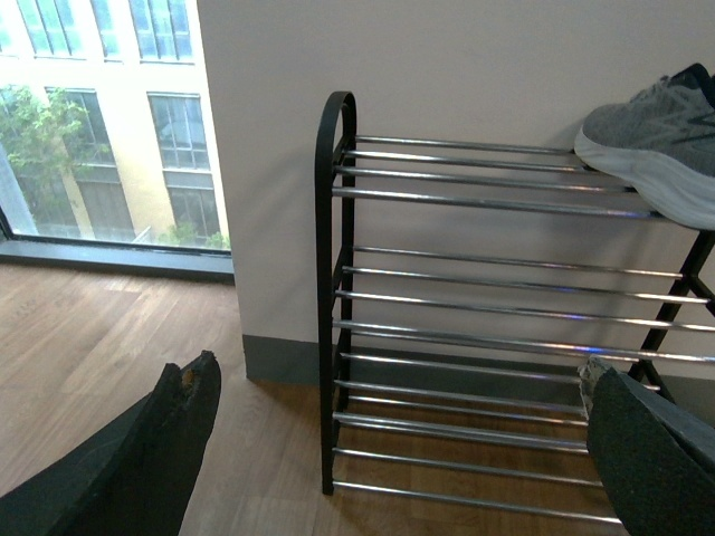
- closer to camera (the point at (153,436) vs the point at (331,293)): The point at (153,436)
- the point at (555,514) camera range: 59.8 centimeters
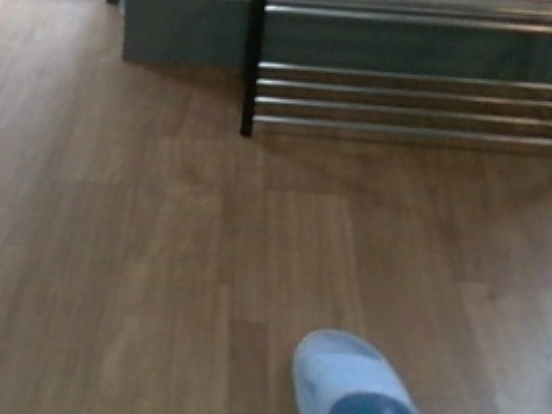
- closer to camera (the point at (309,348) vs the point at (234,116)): The point at (309,348)
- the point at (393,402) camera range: 73.4 centimeters
